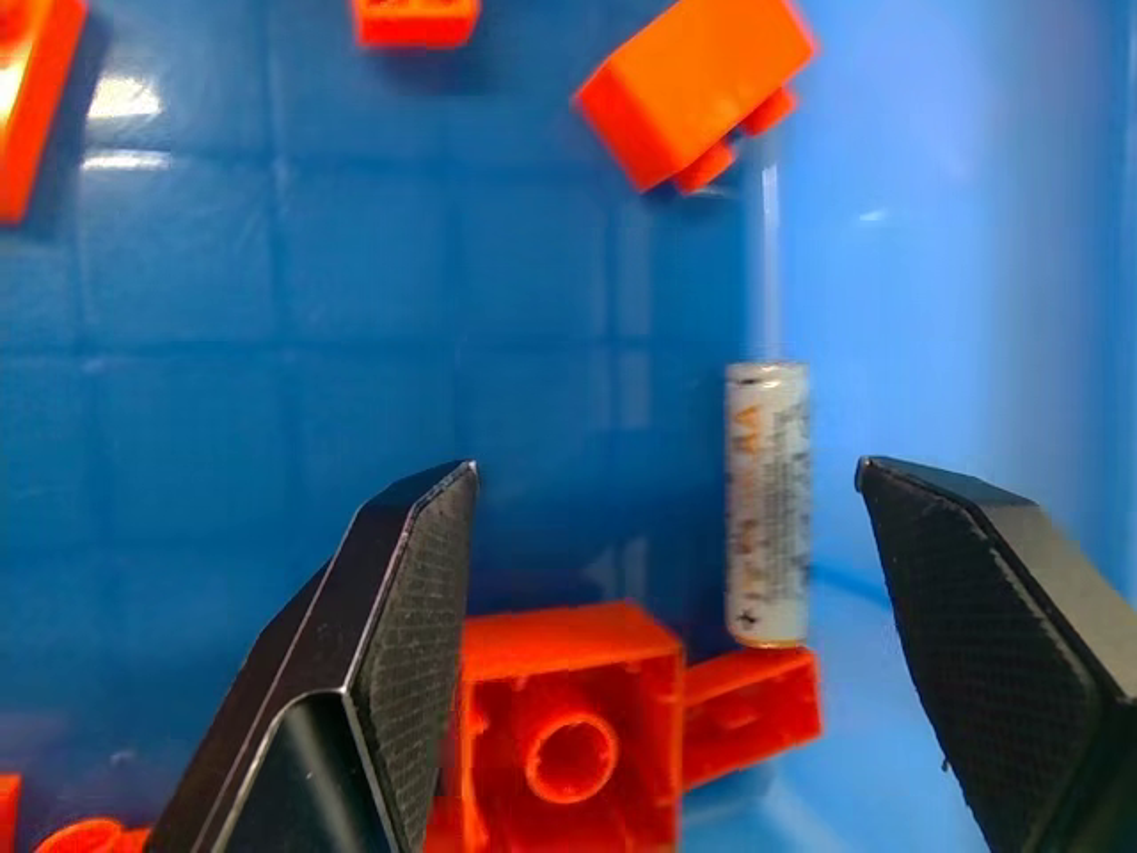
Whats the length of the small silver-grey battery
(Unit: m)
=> 0.05
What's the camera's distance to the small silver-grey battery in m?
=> 0.12
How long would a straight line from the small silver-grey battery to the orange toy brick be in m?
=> 0.05
